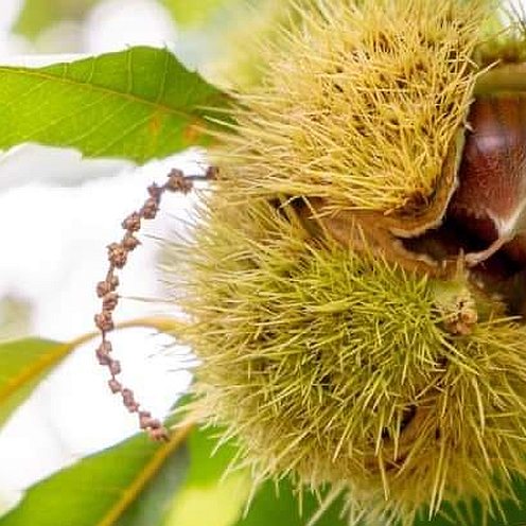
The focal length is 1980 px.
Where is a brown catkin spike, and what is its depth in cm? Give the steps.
Position in the image: (112, 285)
Opposite edges: (140, 427), (153, 183)
Span in the image = √((153 − 140)² + (427 − 183)²) = 244 px
Real span ≈ 3.5 cm
Depth = focal length × real span / span in the image = 1980 × 3.5 / 244 = 28.4 cm
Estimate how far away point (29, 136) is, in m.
0.289
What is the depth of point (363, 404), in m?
0.260
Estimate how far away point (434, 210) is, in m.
0.266
